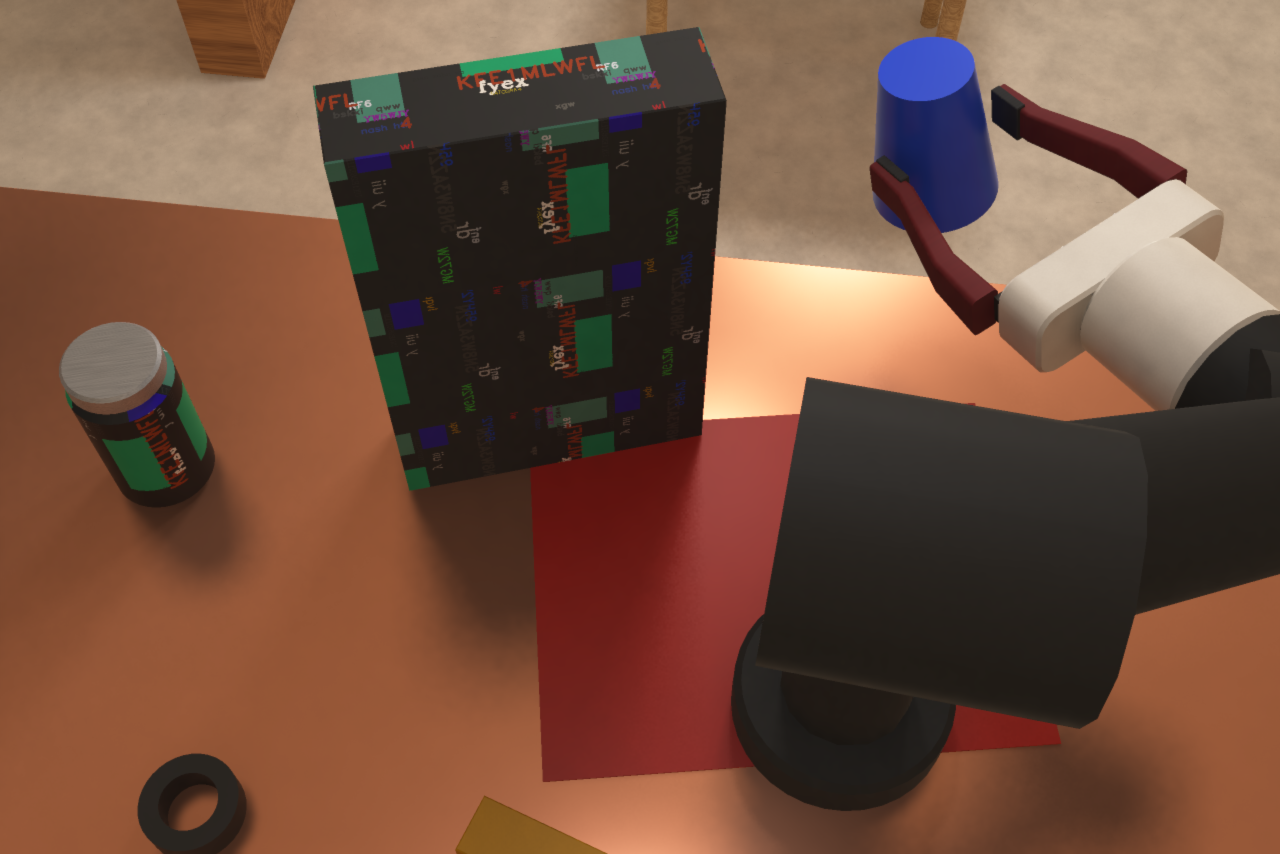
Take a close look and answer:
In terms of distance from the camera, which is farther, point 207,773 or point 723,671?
point 723,671

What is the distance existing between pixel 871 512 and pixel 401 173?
34.1 centimetres

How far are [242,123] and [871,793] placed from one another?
1690 mm

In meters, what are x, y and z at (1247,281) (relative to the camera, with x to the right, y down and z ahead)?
(0.853, -0.204, 1.961)

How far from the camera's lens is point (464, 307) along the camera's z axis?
0.748 meters

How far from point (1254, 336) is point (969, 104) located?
0.706ft

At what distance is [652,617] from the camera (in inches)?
33.00

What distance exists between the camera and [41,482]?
89.0 cm

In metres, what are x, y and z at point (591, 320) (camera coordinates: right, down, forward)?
(-0.027, -0.060, 0.782)

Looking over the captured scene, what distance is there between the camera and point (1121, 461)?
412 mm

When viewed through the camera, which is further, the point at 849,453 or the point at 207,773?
the point at 207,773

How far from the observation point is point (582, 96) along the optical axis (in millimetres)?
665

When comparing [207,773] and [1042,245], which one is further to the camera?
[1042,245]

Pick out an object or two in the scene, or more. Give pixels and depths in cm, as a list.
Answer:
- jar (137, 413): 79.7 cm

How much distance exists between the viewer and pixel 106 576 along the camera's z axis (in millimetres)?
853

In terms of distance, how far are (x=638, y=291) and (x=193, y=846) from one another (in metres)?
0.382

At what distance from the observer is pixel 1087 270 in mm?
700

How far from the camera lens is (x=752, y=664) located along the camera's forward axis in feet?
2.573
